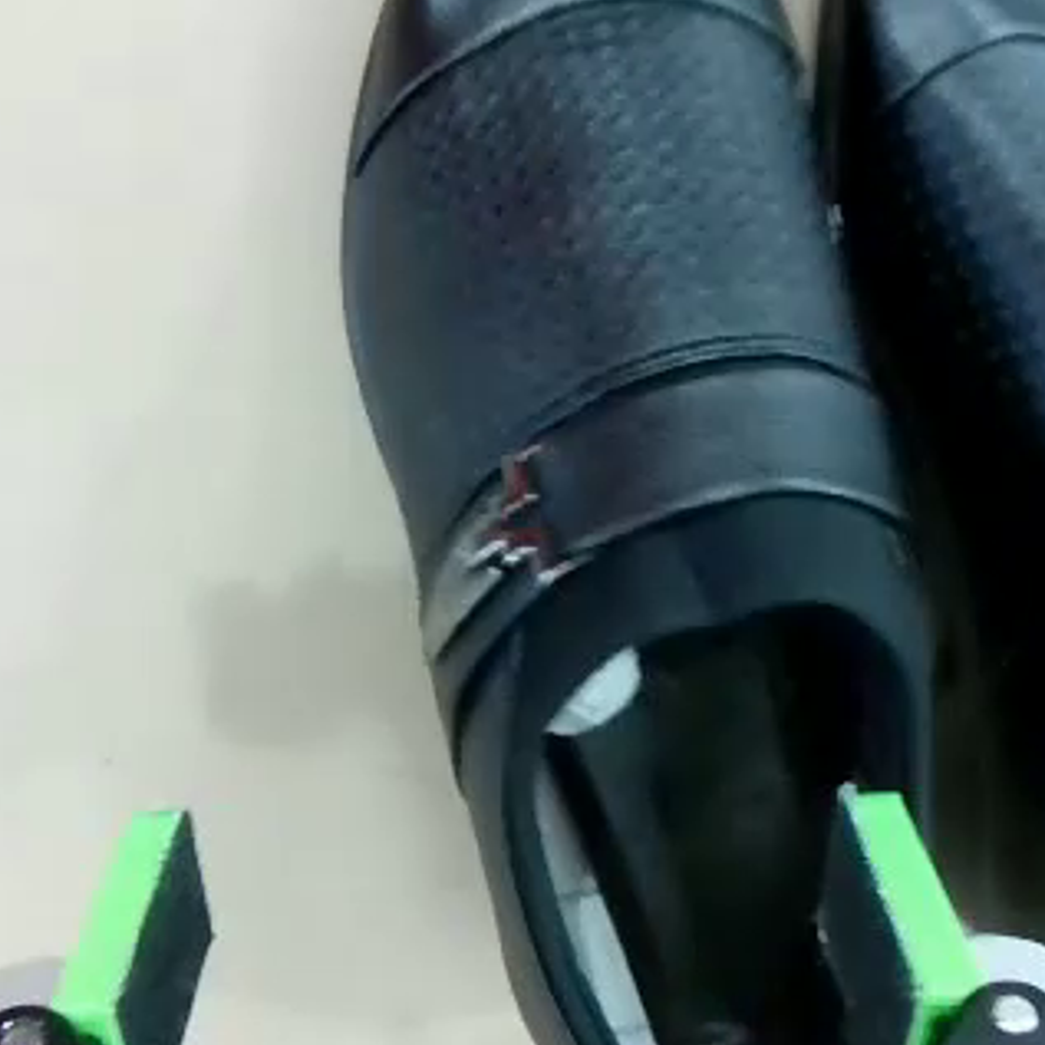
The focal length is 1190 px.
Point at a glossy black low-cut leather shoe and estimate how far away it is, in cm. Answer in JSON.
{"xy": [621, 403], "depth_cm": 17.9}
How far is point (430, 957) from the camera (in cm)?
26.1
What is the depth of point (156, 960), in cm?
11.1
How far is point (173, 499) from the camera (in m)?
0.241
